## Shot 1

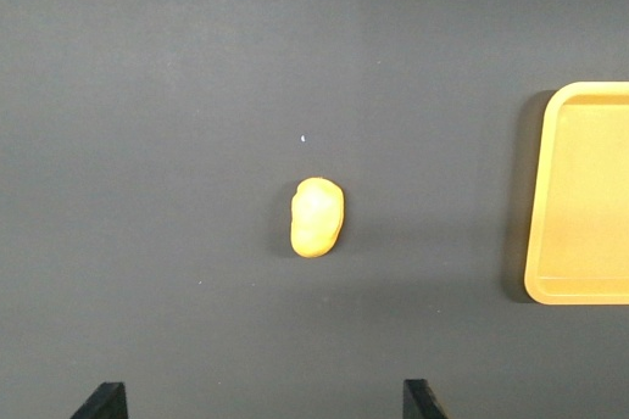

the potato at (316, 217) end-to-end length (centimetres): 9
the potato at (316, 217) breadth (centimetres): 6
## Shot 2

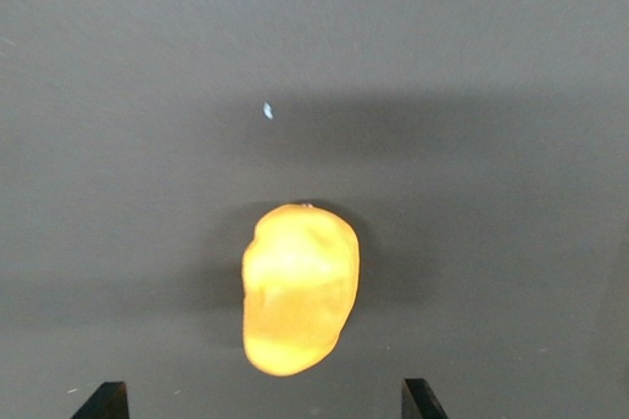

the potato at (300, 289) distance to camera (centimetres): 22
